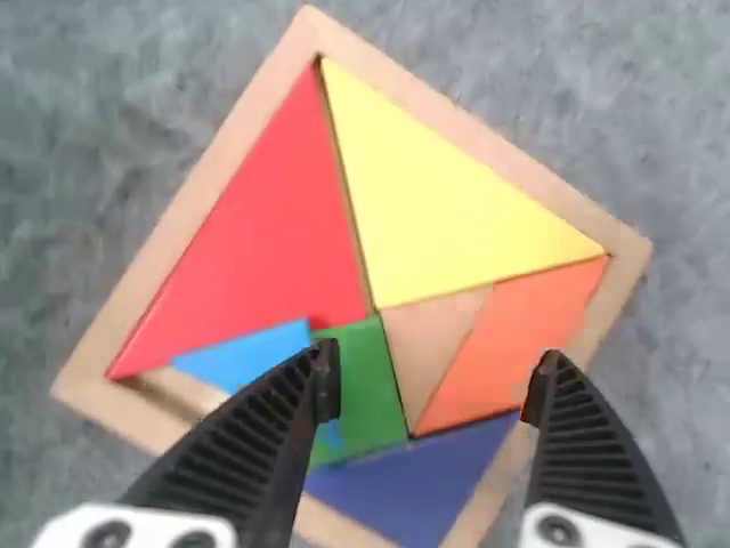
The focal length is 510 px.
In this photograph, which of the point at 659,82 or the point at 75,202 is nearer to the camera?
the point at 75,202

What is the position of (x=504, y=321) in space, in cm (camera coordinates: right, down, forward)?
(3.6, 1.3, 14.6)

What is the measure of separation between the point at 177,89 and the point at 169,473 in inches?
4.11

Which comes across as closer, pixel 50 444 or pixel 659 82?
pixel 50 444

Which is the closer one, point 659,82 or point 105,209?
point 105,209

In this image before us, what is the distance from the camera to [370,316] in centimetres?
14.2

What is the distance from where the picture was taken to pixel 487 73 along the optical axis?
0.15m

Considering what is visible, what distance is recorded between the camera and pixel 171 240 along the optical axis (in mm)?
137

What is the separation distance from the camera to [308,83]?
0.459 feet

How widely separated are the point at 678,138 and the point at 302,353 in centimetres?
13.5

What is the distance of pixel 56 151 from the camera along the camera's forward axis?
0.456ft

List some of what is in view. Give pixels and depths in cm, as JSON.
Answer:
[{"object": "orange triangle", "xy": [520, 338], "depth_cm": 14.6}, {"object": "green square", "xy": [366, 394], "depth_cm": 14.1}, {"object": "yellow triangle", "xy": [445, 216], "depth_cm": 14.4}, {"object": "red triangle", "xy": [246, 240], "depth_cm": 13.9}, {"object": "pale wood-coloured triangle", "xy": [429, 338], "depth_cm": 14.4}, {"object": "tray", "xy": [209, 188], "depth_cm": 13.8}]

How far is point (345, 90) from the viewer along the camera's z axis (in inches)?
5.57

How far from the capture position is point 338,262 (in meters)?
0.14

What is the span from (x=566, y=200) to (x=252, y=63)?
97mm

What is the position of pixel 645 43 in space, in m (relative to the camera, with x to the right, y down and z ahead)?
(0.083, -0.072, 0.160)

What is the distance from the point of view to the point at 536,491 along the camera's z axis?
0.272 feet

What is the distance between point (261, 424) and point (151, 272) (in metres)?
0.06
